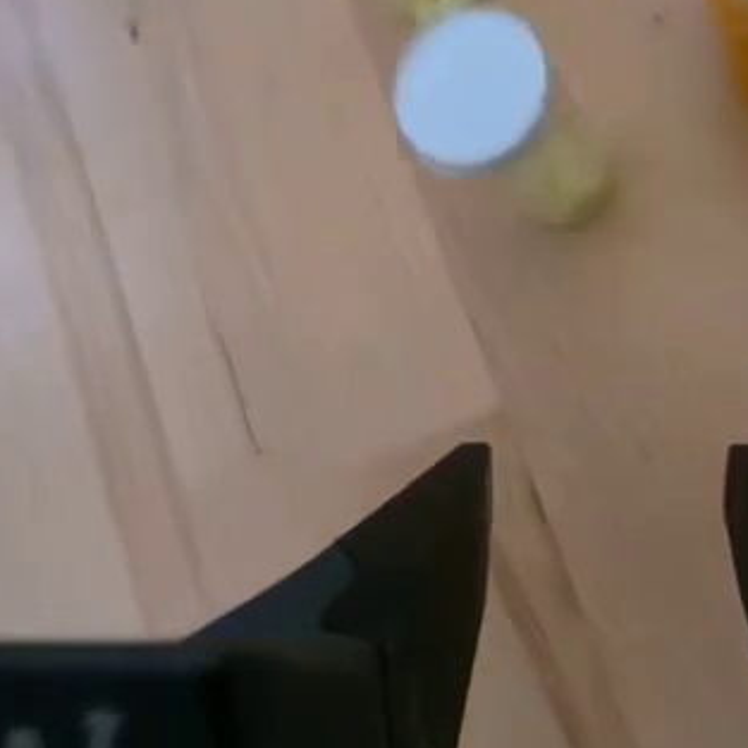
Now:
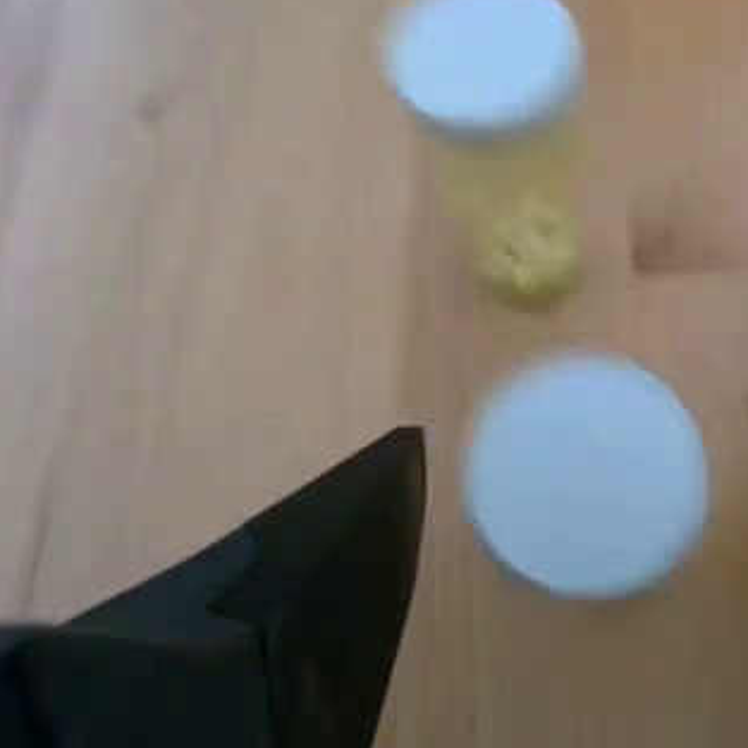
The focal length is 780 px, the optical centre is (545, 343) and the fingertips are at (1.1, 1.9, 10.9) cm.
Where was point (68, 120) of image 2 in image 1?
[84, 74]
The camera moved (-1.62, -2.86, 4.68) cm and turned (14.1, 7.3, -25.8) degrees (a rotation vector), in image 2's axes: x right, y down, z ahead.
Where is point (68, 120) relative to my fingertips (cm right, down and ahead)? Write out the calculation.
Match in image 1: (84, 74)
Lens distortion: too large to triangulate
Depth by eye ~ 17.6 cm
Right of the camera ~ -10.9 cm
Down from the camera ~ -5.1 cm
Offset = (right, down, depth) - fingertips = (-10.9, -5.1, 17.6) - (1.1, 1.9, 10.9) = (-12.0, -7.0, 6.7) cm
If I closed now, would that point be between the fingertips? no
